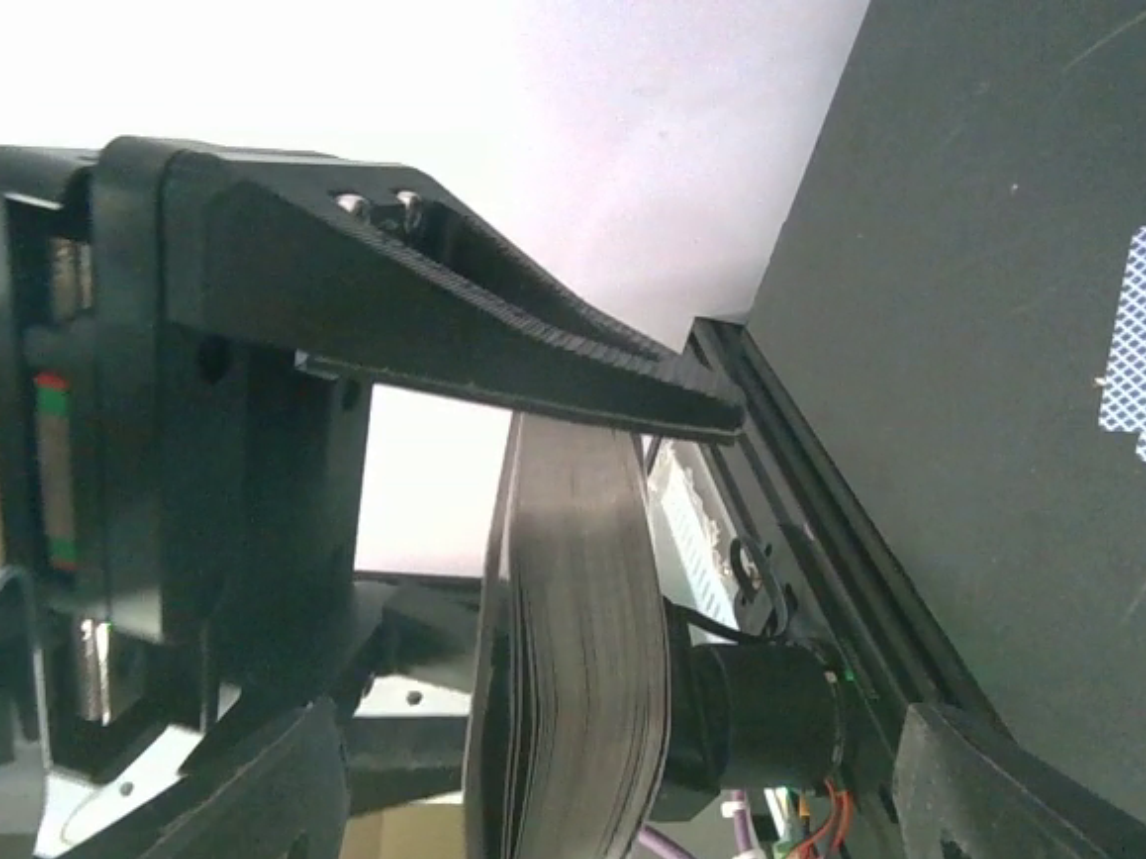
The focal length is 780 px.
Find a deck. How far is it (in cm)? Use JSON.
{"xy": [569, 693], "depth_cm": 8.6}
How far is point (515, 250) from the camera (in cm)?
13.7
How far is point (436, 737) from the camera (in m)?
0.14
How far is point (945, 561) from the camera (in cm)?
30.2
